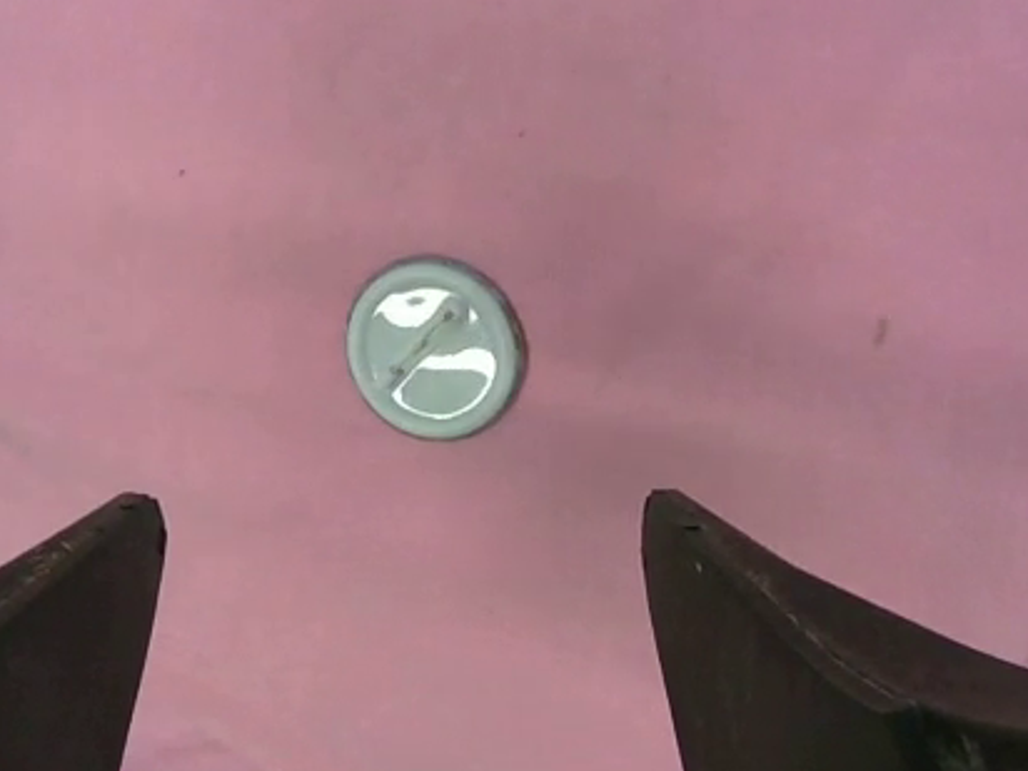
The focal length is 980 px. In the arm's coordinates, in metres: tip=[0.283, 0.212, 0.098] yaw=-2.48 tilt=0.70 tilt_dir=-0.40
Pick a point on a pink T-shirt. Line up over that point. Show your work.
Pink T-shirt: at (51, 93)
Spot straight below the gripper: (543, 383)
Gap right in the image ≈ -0.127 m
Gap up in the image ≈ 0.065 m
Image right, in the arm's axes = (cos(yaw), sin(yaw)) = (cos(-2.48), sin(-2.48)) = (-0.789, -0.614)
Image up, in the arm's axes = (-sin(yaw), cos(yaw)) = (0.614, -0.789)
Move = gap right * image right + gap up * image up = -0.127 * (-0.789, -0.614) + 0.065 * (0.614, -0.789) = (0.140, 0.027) m
Target = tip + move = (0.283, 0.212) + (0.140, 0.027) = (0.423, 0.239) m
Length of the move = sqrt(0.140^2 + 0.027^2) = 0.143 m
Lined up already (within 0.02 m)? 0.143 >= 0.02, so no
